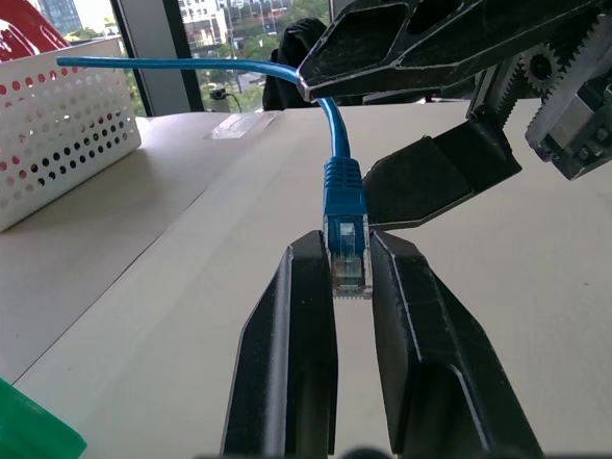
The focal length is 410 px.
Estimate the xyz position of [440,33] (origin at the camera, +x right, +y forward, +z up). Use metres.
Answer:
(0.025, 0.076, 0.037)

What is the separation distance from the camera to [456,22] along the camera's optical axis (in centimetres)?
7.6

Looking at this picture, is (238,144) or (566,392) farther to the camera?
(238,144)

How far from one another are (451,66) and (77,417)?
0.736ft

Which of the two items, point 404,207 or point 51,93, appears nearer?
point 404,207

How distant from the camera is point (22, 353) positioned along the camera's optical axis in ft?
0.81

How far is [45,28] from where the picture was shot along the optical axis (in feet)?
1.52

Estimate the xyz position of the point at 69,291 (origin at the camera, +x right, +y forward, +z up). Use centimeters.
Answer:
(-16.7, 29.2, -4.4)

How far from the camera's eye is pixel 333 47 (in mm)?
85

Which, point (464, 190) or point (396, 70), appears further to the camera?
point (464, 190)

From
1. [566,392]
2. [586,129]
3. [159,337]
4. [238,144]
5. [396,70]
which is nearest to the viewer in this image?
[396,70]

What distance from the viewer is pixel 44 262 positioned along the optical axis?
1.074 ft

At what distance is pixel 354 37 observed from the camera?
0.277 feet

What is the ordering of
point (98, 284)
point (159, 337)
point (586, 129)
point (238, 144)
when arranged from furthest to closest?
point (238, 144) > point (98, 284) > point (159, 337) > point (586, 129)

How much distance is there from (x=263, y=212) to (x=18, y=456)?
23.6cm

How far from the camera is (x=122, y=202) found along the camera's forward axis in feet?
1.32

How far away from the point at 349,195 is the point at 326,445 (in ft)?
0.19

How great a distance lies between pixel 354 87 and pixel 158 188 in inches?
14.70

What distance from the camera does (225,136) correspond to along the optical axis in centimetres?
53.7

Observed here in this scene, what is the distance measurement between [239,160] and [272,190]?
0.312ft

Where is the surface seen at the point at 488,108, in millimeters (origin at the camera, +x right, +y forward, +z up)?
(65, 145, 43)

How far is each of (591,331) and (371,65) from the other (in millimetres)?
202

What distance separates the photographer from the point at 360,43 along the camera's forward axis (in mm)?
83
